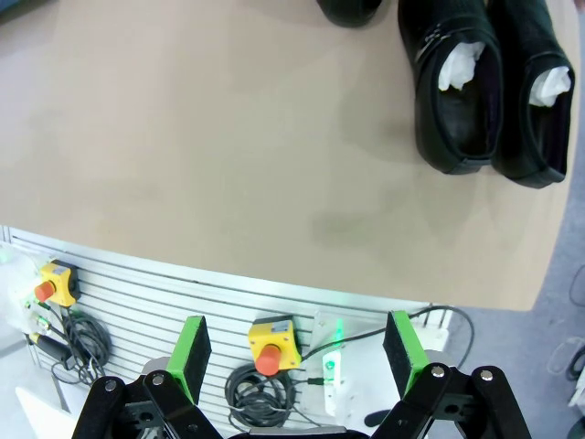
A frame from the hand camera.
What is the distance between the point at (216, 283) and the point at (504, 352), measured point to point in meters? 1.507
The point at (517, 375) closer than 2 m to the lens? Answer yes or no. yes
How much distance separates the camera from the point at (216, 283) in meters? 0.565
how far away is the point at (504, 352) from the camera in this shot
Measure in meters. 1.333
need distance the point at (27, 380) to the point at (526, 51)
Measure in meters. 1.282
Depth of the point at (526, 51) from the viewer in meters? 0.227
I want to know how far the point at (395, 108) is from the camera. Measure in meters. 0.327
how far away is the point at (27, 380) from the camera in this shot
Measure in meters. 0.687
